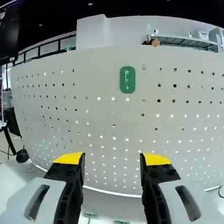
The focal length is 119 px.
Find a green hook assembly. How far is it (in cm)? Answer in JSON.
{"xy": [127, 79], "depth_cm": 18.8}
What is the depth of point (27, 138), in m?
0.310
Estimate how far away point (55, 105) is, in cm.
23.9
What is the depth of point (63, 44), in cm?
343.9
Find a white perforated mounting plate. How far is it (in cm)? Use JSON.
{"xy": [194, 123], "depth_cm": 17.1}
